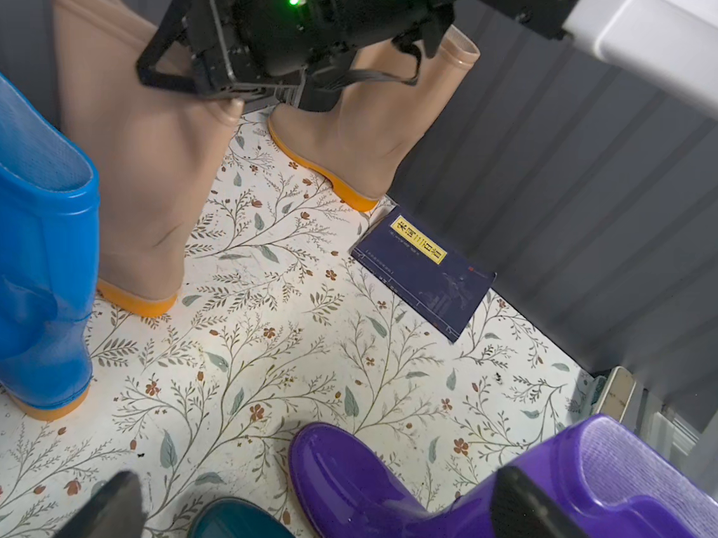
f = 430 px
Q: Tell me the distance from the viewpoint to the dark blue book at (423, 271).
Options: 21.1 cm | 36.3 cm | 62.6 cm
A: 62.6 cm
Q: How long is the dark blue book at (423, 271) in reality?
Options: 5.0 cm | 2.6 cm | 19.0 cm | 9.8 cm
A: 19.0 cm
